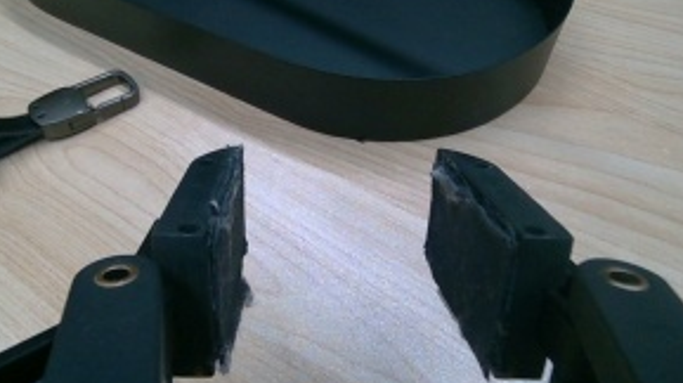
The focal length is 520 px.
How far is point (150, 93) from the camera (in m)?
0.21
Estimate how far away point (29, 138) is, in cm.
19.5
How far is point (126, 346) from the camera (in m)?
0.06
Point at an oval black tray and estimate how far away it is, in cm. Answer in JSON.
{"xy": [362, 5], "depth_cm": 24.7}
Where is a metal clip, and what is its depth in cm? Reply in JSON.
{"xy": [62, 112], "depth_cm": 19.7}
